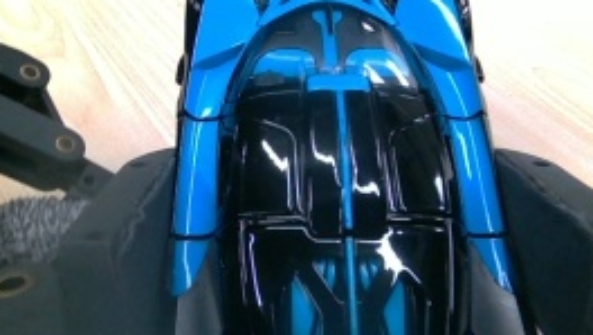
Please compute the straight-line distance between point (347, 111) and point (272, 151). I need it in m. Reply in plain English.
Going straight from point (347, 111) to point (272, 151) covers 0.014m.
Give me the depth of point (533, 122). I need it in m. Reply in plain English.
Along the camera's viewing axis, point (533, 122) is 0.217m out.
Tell me the distance from the viewpoint to point (466, 324). I need it in m. Reply in plain English.
From the look of it, point (466, 324) is 0.076m from the camera.
Estimate the camera's range to point (272, 151). I need it in m. Reply in plain English.
The distance between the camera and point (272, 151) comes out to 0.081m.
How far do you reckon point (205, 189) is from point (466, 324)? I need it in m. Reply in plain English.
The direct distance between point (205, 189) and point (466, 324) works out to 0.047m.
the depth at point (338, 95)? I need it in m. Reply in plain English.
The scene depth at point (338, 95) is 0.083m.
